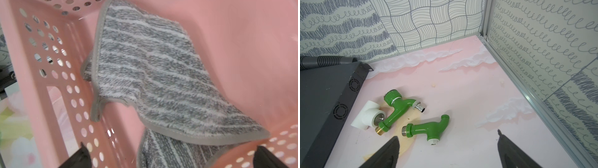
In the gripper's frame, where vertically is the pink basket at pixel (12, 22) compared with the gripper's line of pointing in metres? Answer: 0.049 up
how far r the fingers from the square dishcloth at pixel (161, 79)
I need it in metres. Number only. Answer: 0.081
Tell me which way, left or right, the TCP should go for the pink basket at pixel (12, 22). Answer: left
